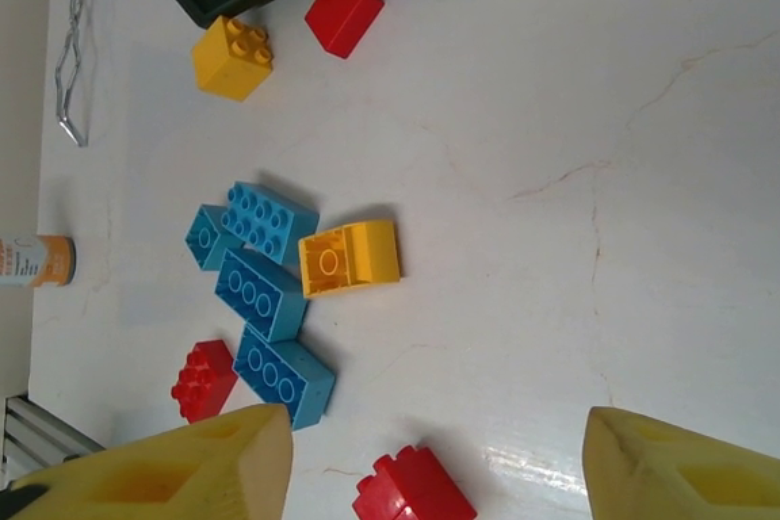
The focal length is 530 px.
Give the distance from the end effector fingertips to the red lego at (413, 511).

5.9 in

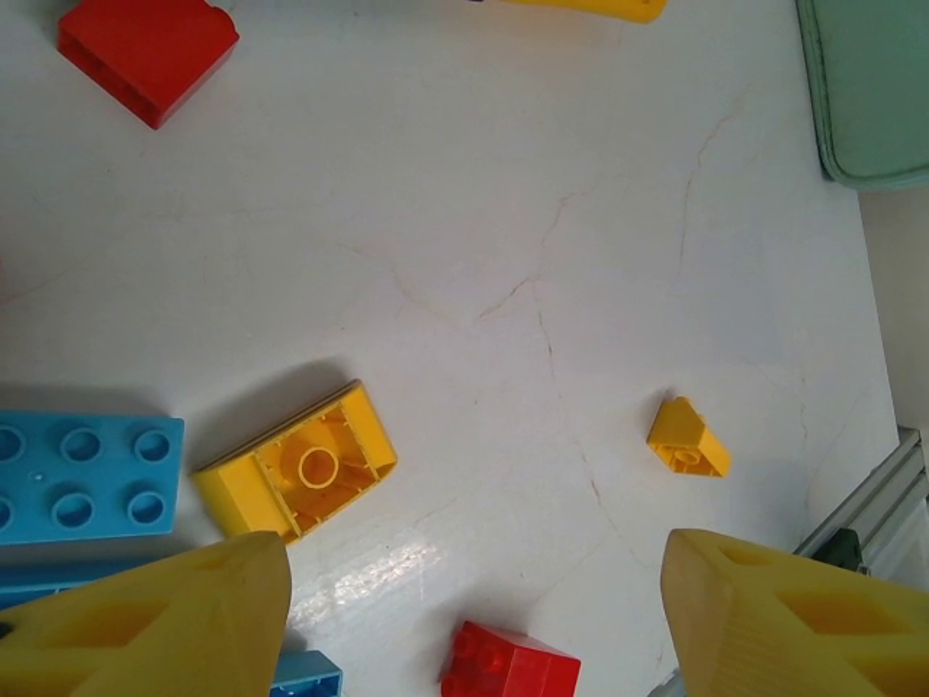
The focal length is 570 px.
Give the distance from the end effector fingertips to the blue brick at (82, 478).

4.4 in

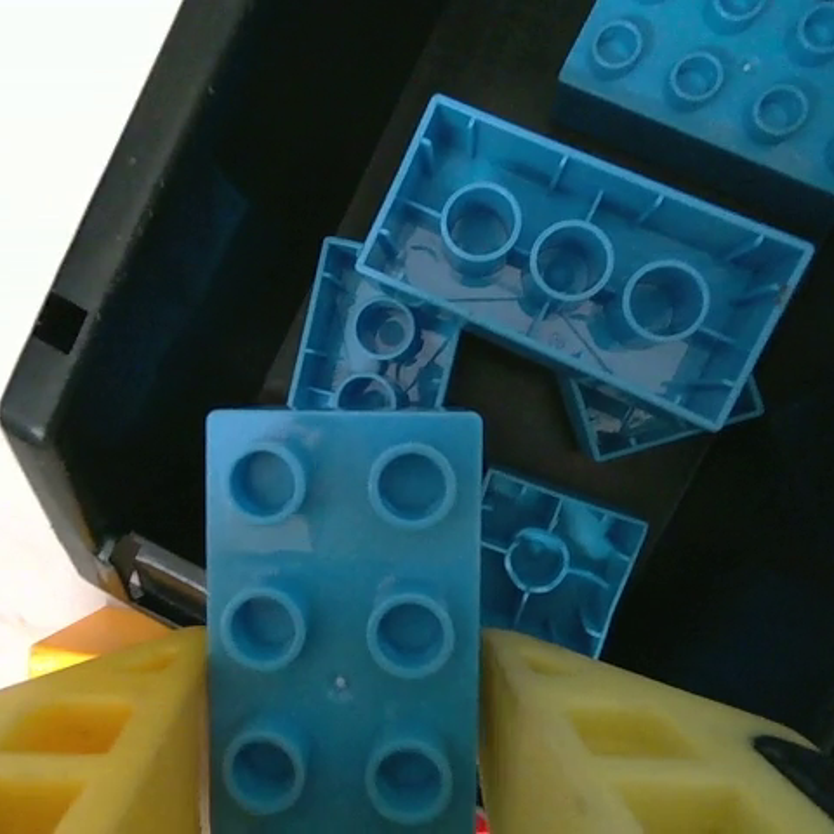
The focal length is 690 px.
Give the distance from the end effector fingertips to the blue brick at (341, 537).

1.0 in

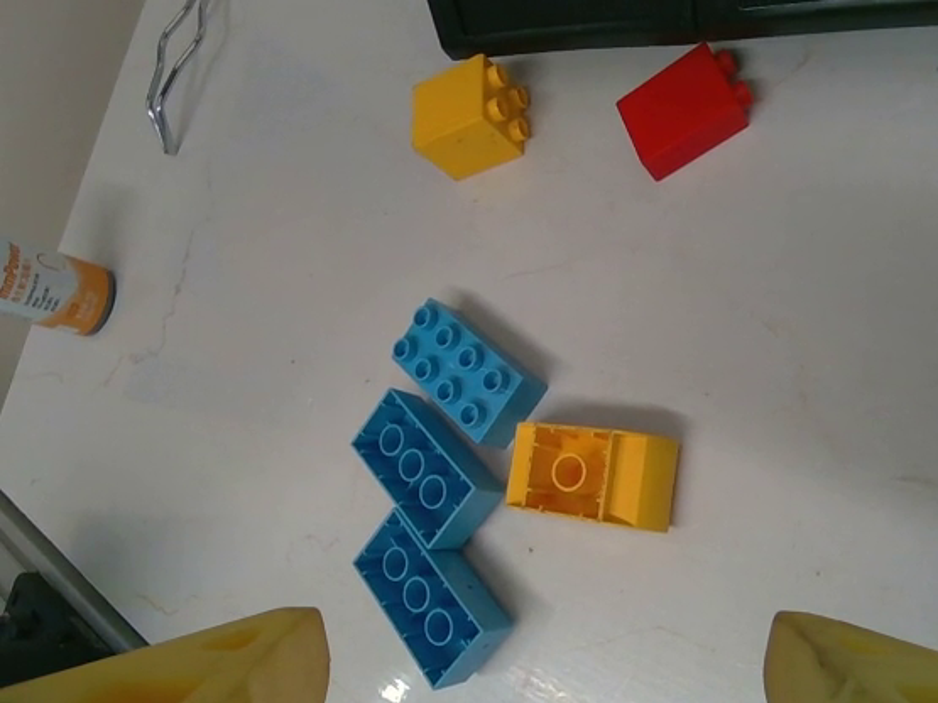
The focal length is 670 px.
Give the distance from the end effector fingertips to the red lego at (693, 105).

8.2 in

